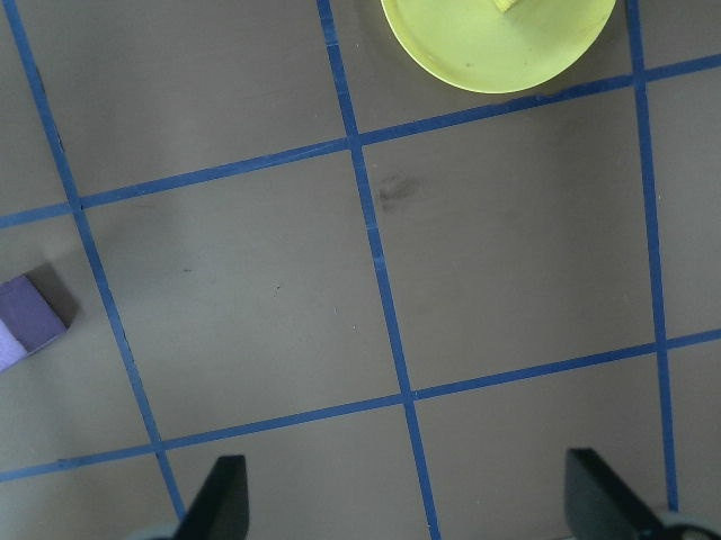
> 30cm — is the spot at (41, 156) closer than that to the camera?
no
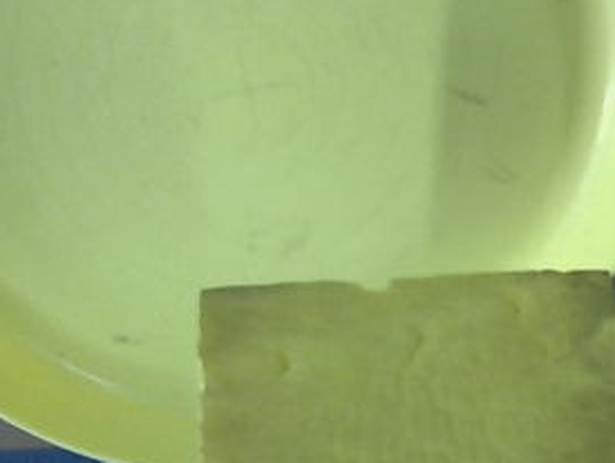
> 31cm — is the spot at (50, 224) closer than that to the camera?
yes
